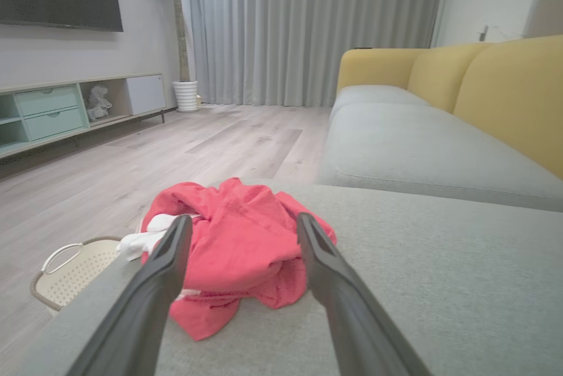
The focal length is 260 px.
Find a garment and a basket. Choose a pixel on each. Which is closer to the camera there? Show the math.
Garment: at (242, 252), depth ~ 23.0 cm
Basket: at (76, 268), depth ~ 70.8 cm
Comparison: 23.0 < 70.8
Closer: garment
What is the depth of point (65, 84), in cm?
175.0
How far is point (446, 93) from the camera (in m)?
1.444
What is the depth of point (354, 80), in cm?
258.8
